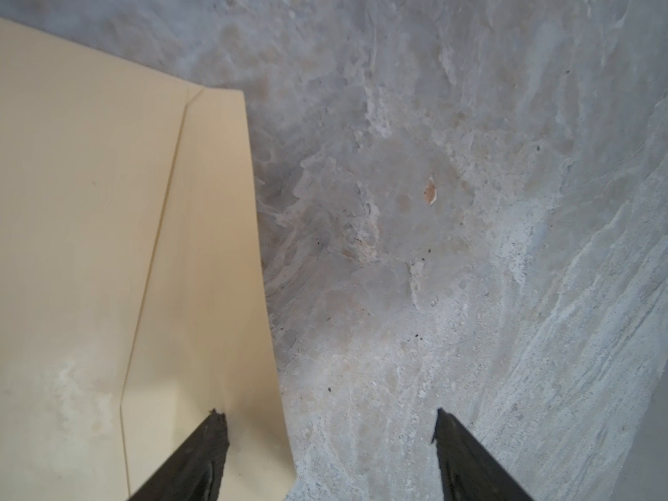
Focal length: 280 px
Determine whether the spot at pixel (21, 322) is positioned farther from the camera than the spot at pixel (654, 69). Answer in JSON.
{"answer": false}
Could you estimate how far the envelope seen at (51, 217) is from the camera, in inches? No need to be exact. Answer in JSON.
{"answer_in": 3}
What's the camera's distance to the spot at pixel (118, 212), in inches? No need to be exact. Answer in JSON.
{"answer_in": 4}
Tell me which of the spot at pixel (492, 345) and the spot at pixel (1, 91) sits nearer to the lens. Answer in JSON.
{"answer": "spot at pixel (1, 91)"}
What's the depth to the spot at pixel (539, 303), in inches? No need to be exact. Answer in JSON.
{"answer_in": 7}
